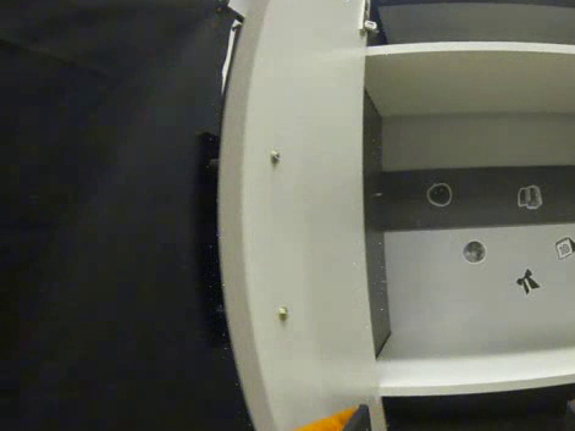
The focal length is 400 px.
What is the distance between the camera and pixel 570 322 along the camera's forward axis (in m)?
0.524

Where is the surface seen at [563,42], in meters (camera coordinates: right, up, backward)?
(0.457, 0.388, -0.535)

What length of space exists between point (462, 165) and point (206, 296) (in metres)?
0.745

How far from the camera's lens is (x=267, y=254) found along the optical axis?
0.220 meters

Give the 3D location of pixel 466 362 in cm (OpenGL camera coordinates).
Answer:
(21.9, -22.0, -44.4)

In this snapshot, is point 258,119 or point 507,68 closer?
point 258,119

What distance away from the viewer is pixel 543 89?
18.50 inches

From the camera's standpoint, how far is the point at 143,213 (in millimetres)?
886

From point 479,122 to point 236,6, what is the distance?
93.2 centimetres

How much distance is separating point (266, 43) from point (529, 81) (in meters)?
0.431

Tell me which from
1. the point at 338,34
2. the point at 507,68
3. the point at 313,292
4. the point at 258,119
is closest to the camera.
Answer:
the point at 258,119

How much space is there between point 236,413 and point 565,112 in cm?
117.7

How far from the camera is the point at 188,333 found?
953mm

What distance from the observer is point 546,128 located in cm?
57.2

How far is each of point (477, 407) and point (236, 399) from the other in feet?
2.329

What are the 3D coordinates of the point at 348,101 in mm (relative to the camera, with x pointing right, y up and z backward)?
(53, 128, -381)

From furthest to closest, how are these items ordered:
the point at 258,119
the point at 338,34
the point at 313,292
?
the point at 338,34 > the point at 313,292 > the point at 258,119

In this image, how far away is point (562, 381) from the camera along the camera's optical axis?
337 mm

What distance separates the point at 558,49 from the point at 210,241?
0.939m

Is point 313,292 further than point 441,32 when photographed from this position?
No

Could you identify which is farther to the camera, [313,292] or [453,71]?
[453,71]

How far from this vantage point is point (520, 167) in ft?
1.924

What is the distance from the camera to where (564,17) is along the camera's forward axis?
454mm
